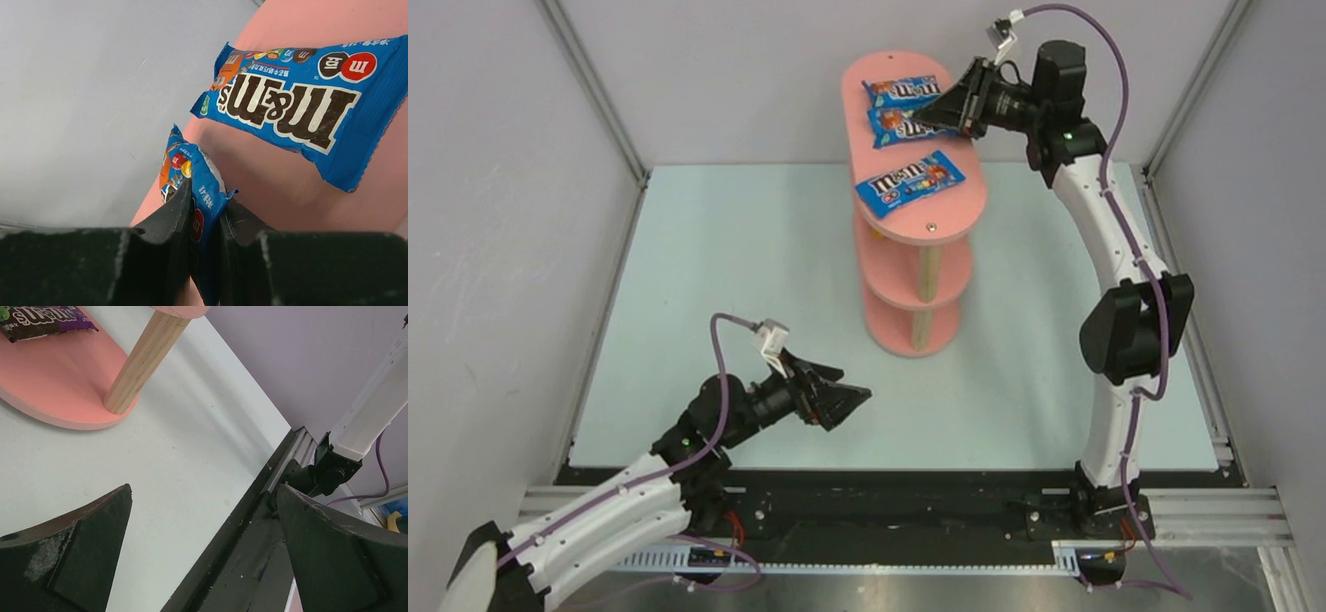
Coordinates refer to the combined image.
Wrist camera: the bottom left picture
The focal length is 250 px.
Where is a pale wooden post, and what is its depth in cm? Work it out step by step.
Location: (143, 360)
Opposite edges: (131, 352), (155, 369)
Apparent size = √((155 - 131)² + (369 - 352)²) = 29 px
Actual size ≈ 2.8 cm
Distance = focal length × actual size / apparent size = 250 × 2.8 / 29 = 24.1 cm
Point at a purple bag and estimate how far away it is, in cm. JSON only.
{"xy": [41, 319], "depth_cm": 27.8}
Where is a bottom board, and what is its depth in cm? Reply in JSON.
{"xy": [57, 382], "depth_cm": 27.2}
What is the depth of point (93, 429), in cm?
30.7
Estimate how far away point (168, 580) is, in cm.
28.0
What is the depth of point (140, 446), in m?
0.342
